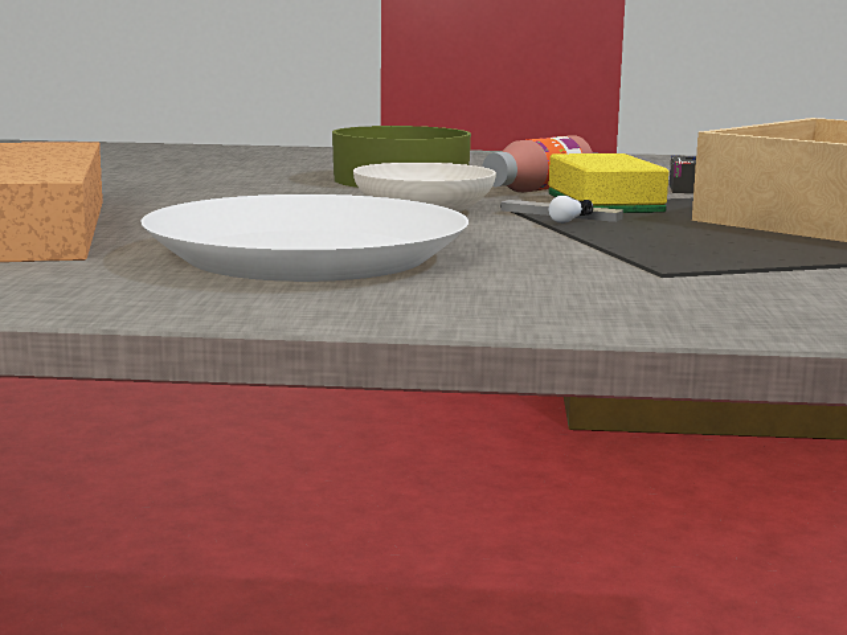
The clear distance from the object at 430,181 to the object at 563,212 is 5 centimeters.
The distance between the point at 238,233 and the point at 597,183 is 29 centimeters.
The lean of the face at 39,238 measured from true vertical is 0 deg.
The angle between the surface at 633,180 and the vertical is 0 deg.
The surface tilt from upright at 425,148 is 1 deg.
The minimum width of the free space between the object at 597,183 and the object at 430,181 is 7 centimeters.
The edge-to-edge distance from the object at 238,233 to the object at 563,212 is 11 centimeters.
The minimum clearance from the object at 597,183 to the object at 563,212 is 3 centimeters.
